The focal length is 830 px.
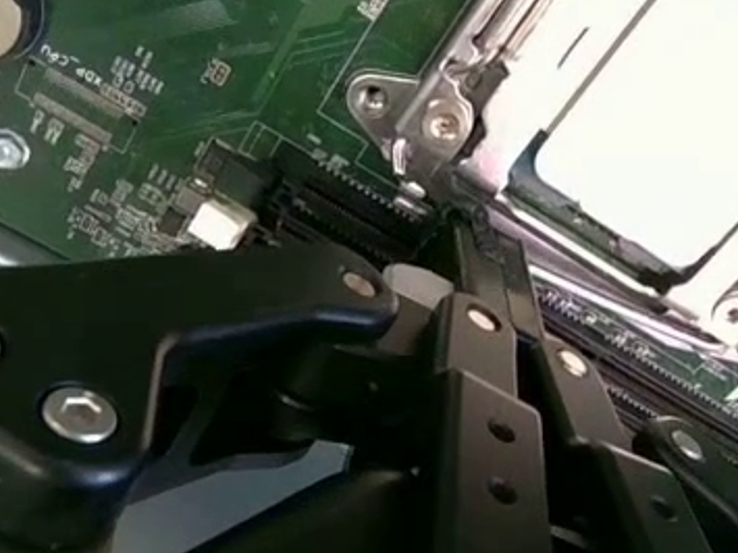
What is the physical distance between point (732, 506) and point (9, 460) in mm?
88

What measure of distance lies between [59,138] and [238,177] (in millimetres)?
42

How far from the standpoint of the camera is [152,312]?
0.304 feet

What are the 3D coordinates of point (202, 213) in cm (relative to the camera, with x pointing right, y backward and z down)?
(-2.8, -14.4, -1.1)

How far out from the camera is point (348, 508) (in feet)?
0.272

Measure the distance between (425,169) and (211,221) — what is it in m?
0.040

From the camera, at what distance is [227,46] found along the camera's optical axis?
14.8cm

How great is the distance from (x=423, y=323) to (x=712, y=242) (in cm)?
6.5

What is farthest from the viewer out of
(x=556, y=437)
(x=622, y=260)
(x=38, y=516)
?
(x=622, y=260)

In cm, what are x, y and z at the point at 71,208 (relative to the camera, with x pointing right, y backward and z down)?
(-5.8, -16.6, -1.3)

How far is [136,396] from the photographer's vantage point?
8.0 centimetres

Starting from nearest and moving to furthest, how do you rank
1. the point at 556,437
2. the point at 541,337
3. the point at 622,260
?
1. the point at 556,437
2. the point at 541,337
3. the point at 622,260

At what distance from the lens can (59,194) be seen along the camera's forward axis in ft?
0.541

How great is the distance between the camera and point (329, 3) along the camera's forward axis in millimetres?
143

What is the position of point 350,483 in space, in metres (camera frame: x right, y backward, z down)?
(-0.002, -0.087, 0.022)

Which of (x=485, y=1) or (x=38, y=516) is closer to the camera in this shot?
(x=38, y=516)

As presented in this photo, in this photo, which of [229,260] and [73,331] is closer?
[73,331]

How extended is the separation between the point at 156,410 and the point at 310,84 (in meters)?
0.085

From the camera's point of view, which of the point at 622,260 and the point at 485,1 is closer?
the point at 485,1

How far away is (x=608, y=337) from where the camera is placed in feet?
0.563

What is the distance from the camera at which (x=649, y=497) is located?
9.3 cm

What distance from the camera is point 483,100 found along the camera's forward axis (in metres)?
0.144
